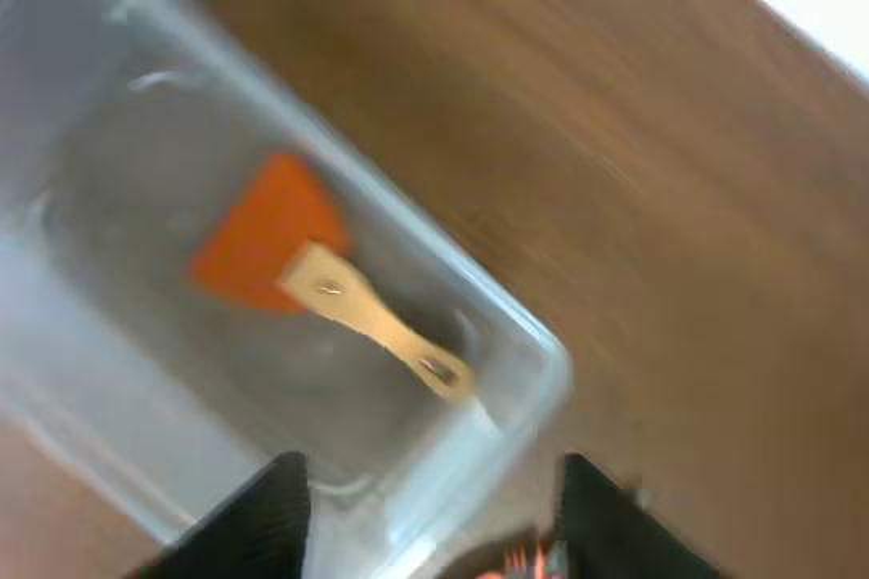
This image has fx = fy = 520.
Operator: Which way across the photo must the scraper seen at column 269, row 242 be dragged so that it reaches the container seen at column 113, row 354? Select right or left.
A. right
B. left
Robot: B
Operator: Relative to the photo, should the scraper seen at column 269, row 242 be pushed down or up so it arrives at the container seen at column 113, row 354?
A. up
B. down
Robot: B
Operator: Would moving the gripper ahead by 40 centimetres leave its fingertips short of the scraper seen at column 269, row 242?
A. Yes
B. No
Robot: B
